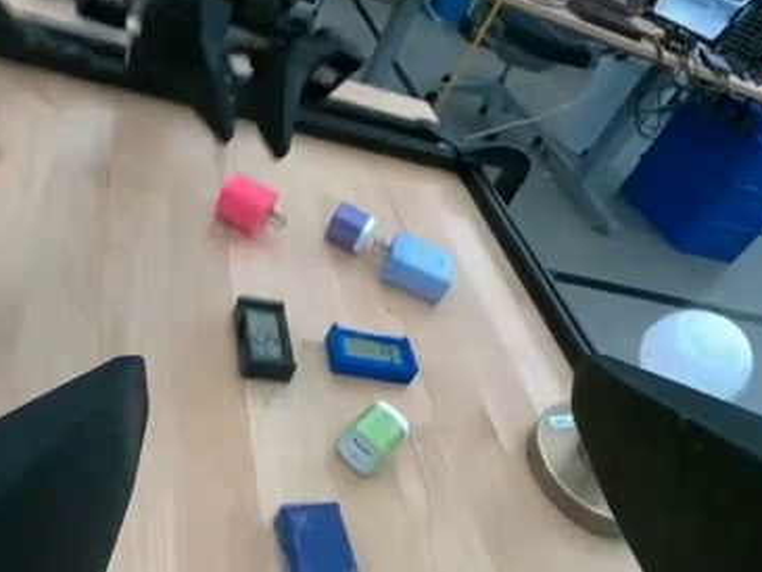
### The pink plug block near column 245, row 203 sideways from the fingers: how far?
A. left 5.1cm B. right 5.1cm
A.

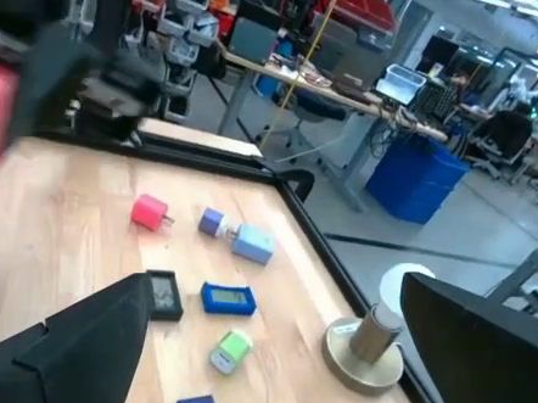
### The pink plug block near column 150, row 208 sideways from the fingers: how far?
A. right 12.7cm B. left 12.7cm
B.

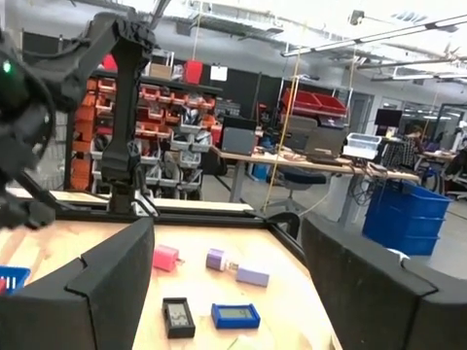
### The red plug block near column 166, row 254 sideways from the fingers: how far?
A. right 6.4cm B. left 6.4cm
B.

